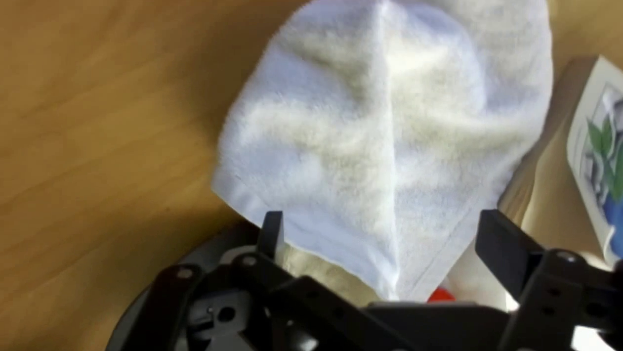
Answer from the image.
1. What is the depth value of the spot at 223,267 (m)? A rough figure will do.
0.12
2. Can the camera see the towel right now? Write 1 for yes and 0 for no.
1
